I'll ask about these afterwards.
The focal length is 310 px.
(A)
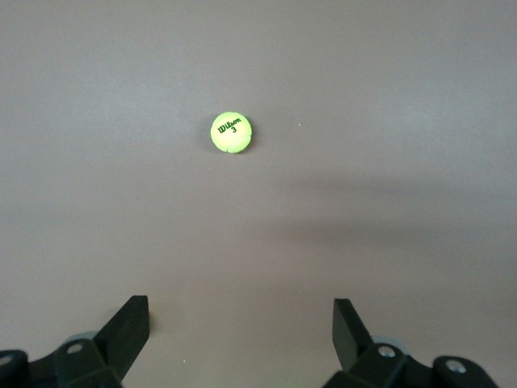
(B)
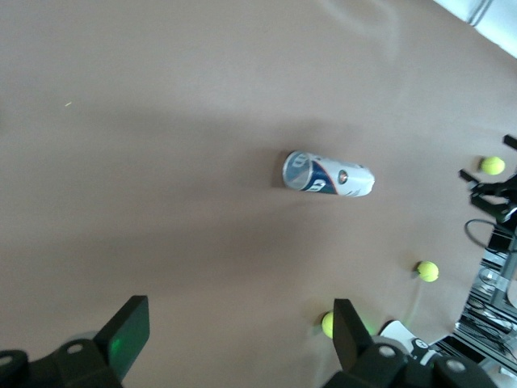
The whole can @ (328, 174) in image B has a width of 0.07 m.
